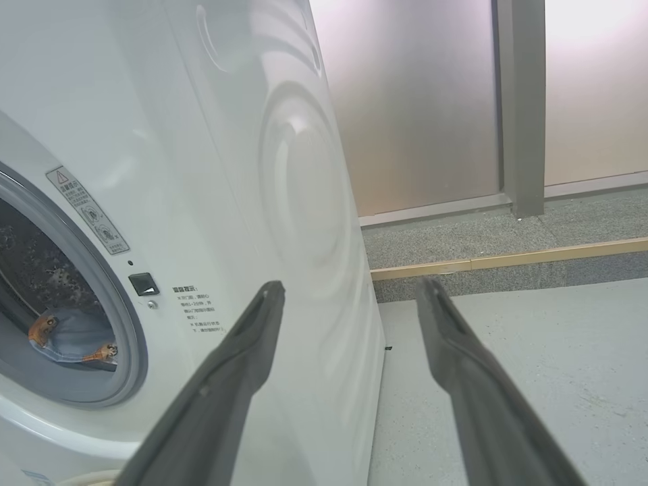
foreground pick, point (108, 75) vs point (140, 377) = point (108, 75)
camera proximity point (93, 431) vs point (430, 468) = point (93, 431)
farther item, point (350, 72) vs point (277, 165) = point (350, 72)
